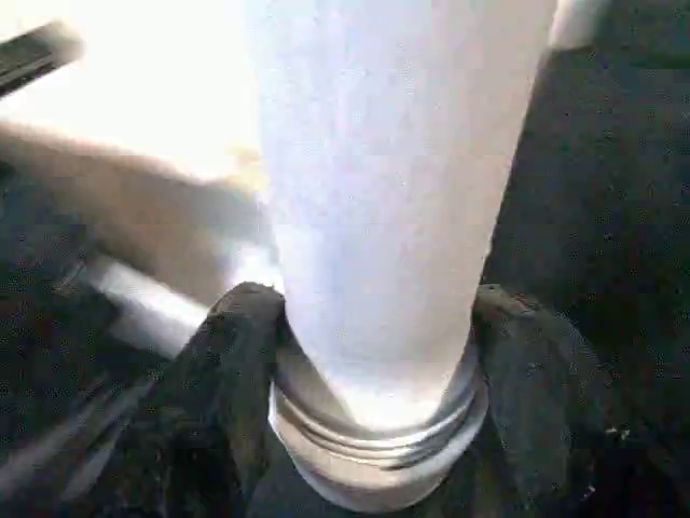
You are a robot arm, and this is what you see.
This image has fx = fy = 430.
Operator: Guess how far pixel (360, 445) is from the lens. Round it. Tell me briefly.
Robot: Estimated at 9 cm.
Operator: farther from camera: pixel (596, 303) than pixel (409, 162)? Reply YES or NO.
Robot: YES
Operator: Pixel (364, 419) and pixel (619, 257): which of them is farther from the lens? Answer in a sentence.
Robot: That's pixel (619, 257).
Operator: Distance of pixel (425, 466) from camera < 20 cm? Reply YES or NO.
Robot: YES
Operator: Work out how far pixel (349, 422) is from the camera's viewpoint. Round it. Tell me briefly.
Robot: 9 cm, roughly.
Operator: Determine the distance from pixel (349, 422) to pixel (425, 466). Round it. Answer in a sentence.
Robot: My estimate is 2 cm.
